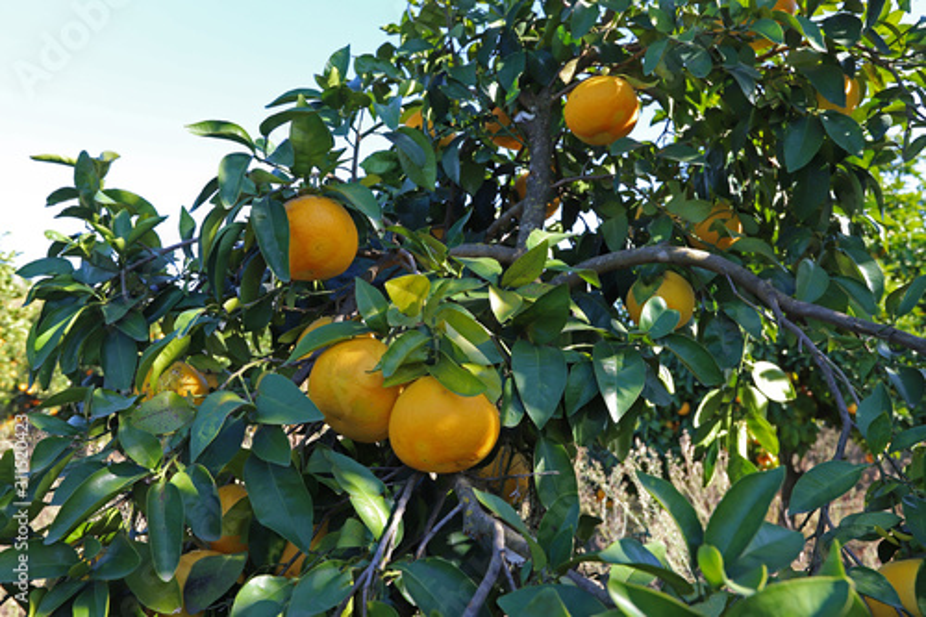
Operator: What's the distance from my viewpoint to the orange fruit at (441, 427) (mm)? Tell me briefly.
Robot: The depth of the orange fruit at (441, 427) is 900 mm.
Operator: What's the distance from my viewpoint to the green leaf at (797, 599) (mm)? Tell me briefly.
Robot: The depth of the green leaf at (797, 599) is 602 mm.
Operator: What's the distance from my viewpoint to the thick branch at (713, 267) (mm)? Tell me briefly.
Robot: The depth of the thick branch at (713, 267) is 1101 mm.
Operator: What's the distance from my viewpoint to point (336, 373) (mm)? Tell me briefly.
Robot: The depth of point (336, 373) is 947 mm.
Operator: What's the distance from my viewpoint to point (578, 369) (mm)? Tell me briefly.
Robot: The depth of point (578, 369) is 994 mm.
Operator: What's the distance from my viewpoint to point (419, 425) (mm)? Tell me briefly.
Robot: The depth of point (419, 425) is 906 mm.
